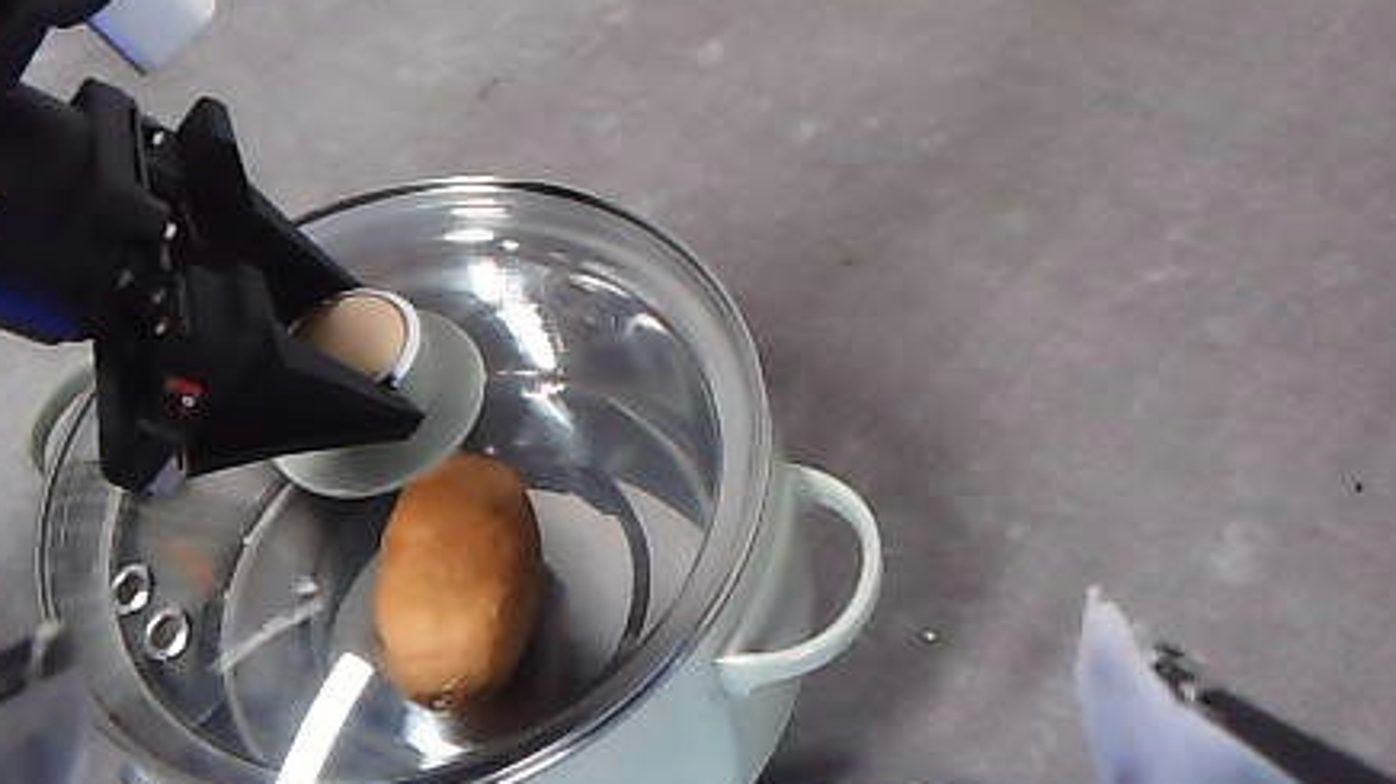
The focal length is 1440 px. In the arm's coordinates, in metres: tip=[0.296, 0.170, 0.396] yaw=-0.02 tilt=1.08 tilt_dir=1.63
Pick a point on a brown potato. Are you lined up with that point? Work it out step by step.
Brown potato: pixel (456, 574)
Where the gripper would land if it went straight down: below the image
Error right in the image ≈ -0.083 m
Error up in the image ≈ 0.190 m
Image right, in the arm's axes = (cos(yaw), sin(yaw)) = (cos(-0.02), sin(-0.02)) = (1.000, -0.020)
Image up, in the arm's axes = (-sin(yaw), cos(yaw)) = (0.020, 1.000)
Move = error right × image right + error up × image up = -0.083 × (1.000, -0.020) + 0.190 × (0.020, 1.000) = (-0.079, 0.192) m
New position = tip + move = (0.296, 0.170) + (-0.079, 0.192) = (0.217, 0.362) m
Length of the move = √((-0.079)² + 0.192²) = 0.208 m
Lined up (within 0.02 m)? 0.208 ≥ 0.02, so no
